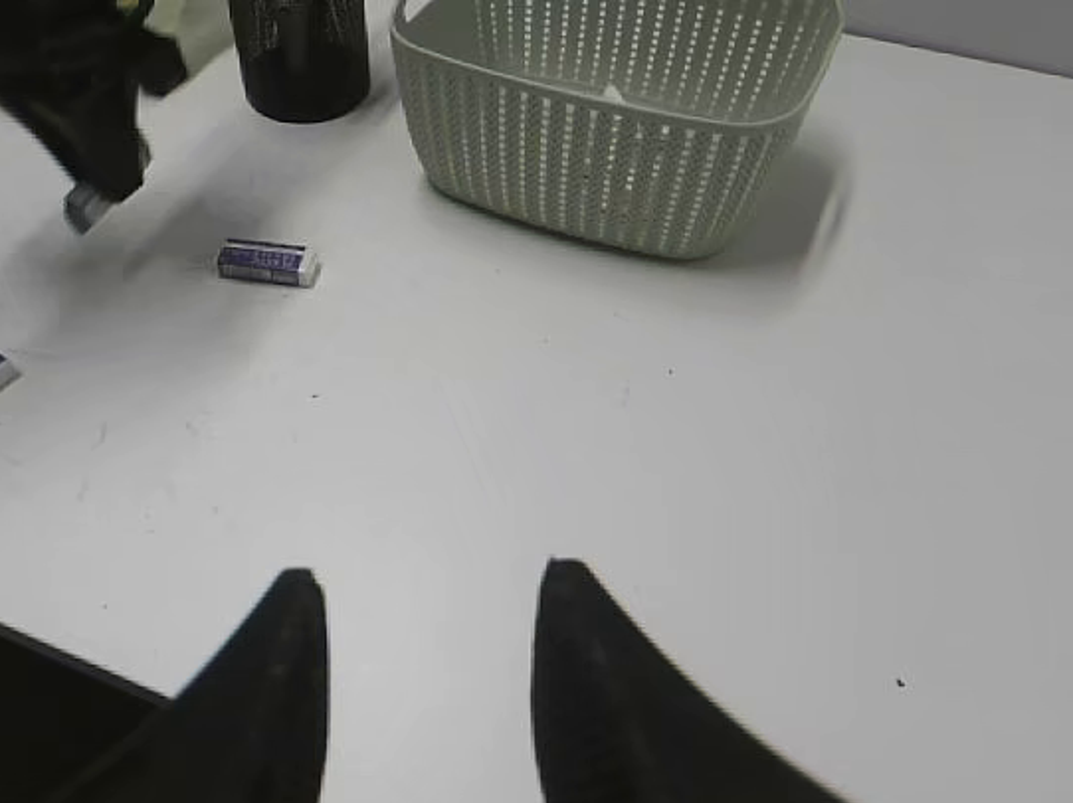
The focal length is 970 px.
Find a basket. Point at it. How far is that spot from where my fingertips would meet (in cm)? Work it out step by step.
Where the fingertips would meet: at (434, 642), depth ≈ 12.1 cm
Basket: at (622, 123), depth ≈ 43.1 cm
Forward = object depth − fingertip depth = 43.1 − 12.1 = 31.0 cm
Right of the fingertips ≈ 8.0 cm
Down from the fingertips ≈ -16.5 cm
Distance = √(forward² + right² + down²) = √(31.0² + 8.0² + (-16.5)²) = 36.0 cm
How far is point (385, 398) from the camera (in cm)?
44.1
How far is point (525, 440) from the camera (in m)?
0.425
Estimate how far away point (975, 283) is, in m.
0.484
